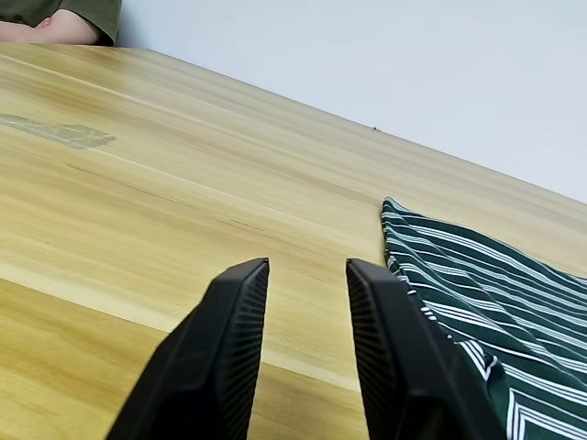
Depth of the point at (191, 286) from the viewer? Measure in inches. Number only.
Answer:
6.9
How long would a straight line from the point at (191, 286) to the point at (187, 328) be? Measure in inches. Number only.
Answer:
4.8
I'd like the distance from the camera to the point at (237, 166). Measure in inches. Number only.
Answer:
12.8
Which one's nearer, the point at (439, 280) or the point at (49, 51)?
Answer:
point at (439, 280)
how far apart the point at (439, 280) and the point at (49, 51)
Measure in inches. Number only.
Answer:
25.8
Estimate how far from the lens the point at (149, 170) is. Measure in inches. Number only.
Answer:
10.3
